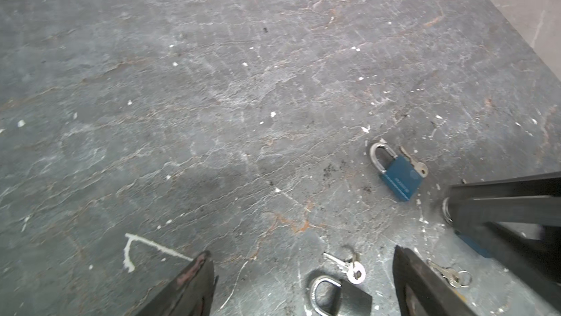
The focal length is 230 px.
Q: How far is the fingertip position from the key at (352, 269)?
A: around 130 millimeters
Q: Looking at this frame, how far are the fingertips from the dark padlock at (352, 305)?
A: around 120 millimeters
